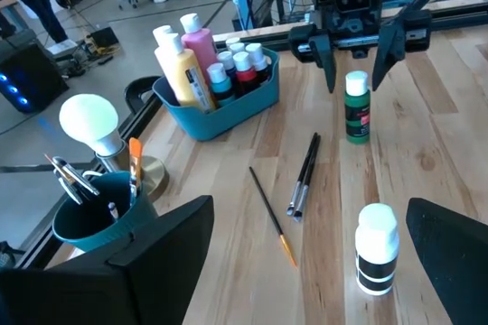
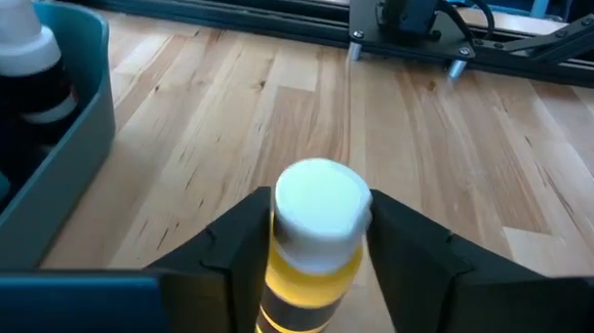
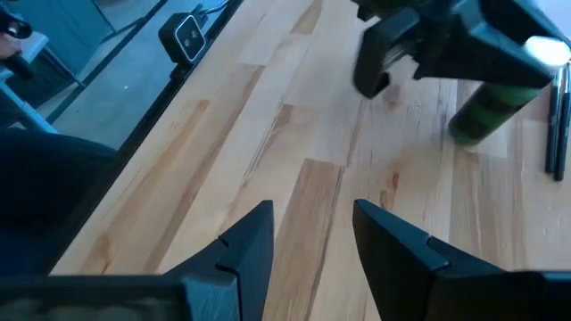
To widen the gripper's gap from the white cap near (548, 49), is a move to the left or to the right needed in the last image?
left
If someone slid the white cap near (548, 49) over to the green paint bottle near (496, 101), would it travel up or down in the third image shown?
down
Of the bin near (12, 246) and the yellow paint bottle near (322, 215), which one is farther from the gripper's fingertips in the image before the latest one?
the bin
